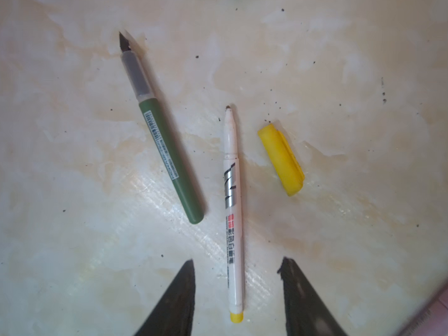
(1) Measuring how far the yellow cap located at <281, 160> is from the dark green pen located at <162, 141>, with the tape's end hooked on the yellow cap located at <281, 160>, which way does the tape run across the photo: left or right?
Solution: left
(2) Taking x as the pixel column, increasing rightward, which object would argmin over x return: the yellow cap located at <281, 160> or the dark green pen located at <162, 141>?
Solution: the dark green pen
